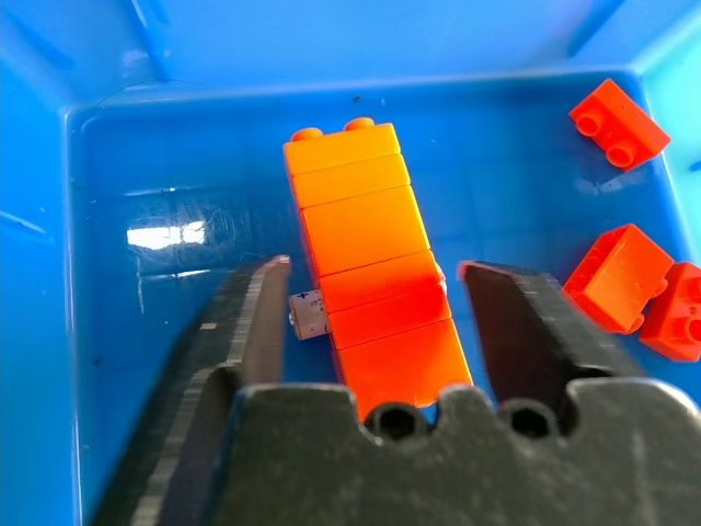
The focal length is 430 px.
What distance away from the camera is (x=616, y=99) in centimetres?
16.1

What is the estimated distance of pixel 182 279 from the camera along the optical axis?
0.142m

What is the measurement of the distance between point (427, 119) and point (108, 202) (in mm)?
117

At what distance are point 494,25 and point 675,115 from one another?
0.279 feet

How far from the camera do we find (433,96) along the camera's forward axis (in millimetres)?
165

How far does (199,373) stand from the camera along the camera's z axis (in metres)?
0.064

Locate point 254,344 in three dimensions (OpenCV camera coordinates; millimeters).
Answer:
(-15, 14, 73)

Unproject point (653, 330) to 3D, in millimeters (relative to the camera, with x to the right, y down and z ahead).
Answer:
(104, 23, 144)

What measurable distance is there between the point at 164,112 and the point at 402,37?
86mm

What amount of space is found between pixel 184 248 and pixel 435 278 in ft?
0.275

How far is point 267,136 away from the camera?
154 millimetres

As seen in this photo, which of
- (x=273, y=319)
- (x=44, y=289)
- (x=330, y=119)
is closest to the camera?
(x=273, y=319)

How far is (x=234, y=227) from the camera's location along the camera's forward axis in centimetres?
14.7

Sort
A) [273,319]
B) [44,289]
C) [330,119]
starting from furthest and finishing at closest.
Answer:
[330,119]
[44,289]
[273,319]

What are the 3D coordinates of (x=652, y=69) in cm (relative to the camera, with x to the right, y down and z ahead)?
(12.2, -7.6, 17.0)

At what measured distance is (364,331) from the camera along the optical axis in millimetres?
109

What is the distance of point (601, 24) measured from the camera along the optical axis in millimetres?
151

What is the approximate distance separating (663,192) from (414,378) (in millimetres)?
138

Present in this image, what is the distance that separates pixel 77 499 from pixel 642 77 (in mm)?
250

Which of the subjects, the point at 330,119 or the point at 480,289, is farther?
the point at 330,119

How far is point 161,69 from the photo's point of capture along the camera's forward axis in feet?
0.457

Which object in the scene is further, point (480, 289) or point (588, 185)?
point (588, 185)

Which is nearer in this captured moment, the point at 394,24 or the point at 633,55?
the point at 394,24
